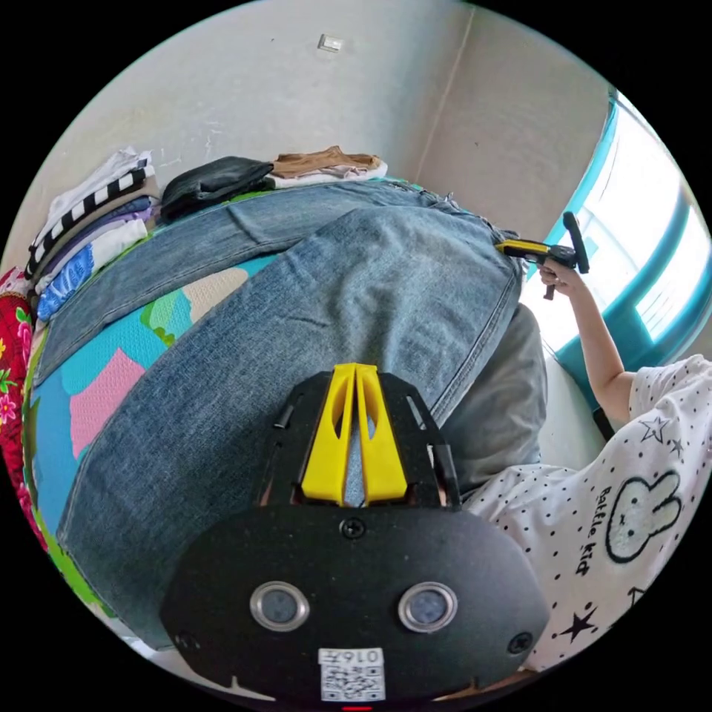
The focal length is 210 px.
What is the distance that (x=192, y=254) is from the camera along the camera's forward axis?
26.9 centimetres

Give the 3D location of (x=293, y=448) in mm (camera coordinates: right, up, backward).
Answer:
(-25, -32, -72)

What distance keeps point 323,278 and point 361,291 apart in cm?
5.1

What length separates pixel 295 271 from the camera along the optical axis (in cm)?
24.3

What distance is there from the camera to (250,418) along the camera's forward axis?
164 mm

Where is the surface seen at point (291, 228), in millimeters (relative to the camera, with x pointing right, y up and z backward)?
(-127, 244, -323)

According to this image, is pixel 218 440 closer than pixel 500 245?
Yes

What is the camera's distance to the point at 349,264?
10.55 inches

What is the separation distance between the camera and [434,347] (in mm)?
238

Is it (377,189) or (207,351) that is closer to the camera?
(207,351)

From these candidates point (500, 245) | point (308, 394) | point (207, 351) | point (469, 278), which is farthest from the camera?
point (500, 245)

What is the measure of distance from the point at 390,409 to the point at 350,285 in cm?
20.1

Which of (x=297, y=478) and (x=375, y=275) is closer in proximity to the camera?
(x=297, y=478)

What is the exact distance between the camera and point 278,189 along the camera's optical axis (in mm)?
499

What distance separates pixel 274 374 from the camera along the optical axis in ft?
0.61

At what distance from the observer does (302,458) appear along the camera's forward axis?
6.9cm

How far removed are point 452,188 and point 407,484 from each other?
6.724 feet

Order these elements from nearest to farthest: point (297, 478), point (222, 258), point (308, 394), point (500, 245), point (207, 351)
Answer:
point (297, 478) → point (308, 394) → point (207, 351) → point (222, 258) → point (500, 245)

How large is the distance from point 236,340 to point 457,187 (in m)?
1.98

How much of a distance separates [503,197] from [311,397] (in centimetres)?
194.9

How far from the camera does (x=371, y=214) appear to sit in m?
0.31

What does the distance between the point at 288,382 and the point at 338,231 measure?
0.24m

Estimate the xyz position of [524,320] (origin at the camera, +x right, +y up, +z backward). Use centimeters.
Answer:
(36.7, 9.5, -37.6)
